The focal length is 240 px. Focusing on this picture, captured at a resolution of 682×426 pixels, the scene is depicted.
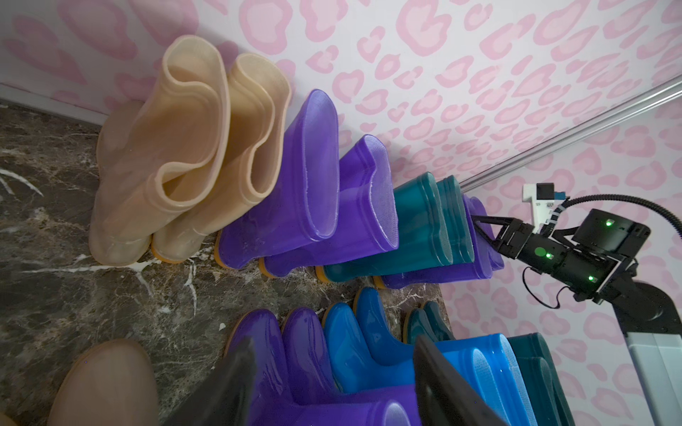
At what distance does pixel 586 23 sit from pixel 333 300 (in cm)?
65.3

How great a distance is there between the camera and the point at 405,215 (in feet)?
1.401

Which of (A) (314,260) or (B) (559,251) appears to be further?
(B) (559,251)

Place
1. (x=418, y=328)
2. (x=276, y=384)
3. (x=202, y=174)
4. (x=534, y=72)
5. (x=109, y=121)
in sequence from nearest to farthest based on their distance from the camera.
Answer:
(x=202, y=174), (x=276, y=384), (x=109, y=121), (x=534, y=72), (x=418, y=328)

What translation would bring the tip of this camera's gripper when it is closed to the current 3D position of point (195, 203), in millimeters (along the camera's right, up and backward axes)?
(-86, 56, -53)

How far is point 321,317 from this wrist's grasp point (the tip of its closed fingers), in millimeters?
424

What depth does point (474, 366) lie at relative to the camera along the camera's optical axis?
29.8cm

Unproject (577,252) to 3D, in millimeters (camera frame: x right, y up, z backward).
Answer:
(414, -63, -403)

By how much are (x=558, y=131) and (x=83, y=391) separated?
3.469ft

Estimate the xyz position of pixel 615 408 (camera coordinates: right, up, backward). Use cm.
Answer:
(68.6, -44.6, -57.9)

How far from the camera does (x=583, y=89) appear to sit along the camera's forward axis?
0.540 m

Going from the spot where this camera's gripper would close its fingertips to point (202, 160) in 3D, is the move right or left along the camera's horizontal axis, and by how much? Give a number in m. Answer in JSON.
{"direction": "left", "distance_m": 0.093}

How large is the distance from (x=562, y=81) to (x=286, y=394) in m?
0.761

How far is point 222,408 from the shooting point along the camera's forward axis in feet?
0.224

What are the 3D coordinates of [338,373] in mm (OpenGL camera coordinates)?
(9, -270, -426)

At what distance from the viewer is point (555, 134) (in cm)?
68.6

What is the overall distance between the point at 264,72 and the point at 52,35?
0.920ft

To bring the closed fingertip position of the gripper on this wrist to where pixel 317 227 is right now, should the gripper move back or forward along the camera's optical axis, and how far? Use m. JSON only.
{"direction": "forward", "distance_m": 0.111}

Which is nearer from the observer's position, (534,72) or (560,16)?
(560,16)

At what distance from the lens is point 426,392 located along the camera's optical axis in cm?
8.3

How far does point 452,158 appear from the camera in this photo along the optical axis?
27.80 inches

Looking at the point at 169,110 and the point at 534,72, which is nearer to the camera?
the point at 169,110

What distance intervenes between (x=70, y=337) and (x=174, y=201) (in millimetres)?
274

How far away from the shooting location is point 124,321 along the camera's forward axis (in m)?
0.303

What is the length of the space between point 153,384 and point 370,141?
38.5 centimetres

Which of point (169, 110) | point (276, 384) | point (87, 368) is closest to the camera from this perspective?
point (169, 110)

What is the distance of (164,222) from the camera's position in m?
0.171
